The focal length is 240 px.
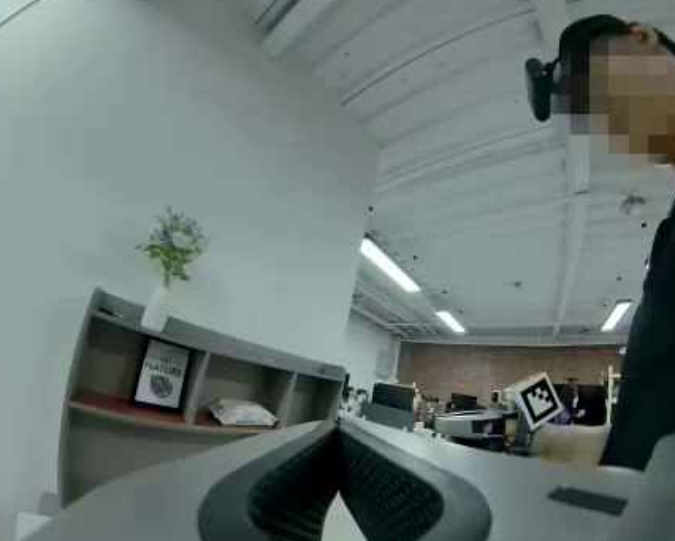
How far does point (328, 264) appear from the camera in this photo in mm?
1149

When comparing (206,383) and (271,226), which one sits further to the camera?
(271,226)

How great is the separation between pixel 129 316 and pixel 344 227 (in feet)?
3.372

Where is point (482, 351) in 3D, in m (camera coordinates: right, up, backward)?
(2.976, -1.571, -4.262)

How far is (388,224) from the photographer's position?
2.568 meters

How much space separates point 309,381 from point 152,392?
0.615 m

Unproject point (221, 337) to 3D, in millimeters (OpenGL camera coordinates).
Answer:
(-384, -211, -717)

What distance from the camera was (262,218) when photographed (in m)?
0.921

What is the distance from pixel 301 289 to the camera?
100.8 centimetres

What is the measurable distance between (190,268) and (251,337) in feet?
1.017

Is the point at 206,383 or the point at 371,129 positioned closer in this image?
the point at 206,383

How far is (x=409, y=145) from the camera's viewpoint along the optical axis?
1710mm

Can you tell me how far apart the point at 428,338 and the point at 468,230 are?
116.79 inches

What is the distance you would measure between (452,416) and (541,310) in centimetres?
409.9

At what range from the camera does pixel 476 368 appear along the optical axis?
4.152 metres

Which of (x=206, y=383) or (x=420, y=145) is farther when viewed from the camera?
(x=420, y=145)

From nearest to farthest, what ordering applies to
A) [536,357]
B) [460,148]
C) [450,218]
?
[460,148] < [450,218] < [536,357]

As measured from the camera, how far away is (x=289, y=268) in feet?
3.207

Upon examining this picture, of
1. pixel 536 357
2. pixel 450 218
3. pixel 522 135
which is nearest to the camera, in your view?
pixel 522 135

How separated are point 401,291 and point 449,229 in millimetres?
1549

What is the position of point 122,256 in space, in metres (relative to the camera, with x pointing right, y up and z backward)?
(-0.607, 0.062, -0.551)

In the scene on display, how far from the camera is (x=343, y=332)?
1.145 m

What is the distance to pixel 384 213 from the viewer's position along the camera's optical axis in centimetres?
243.2
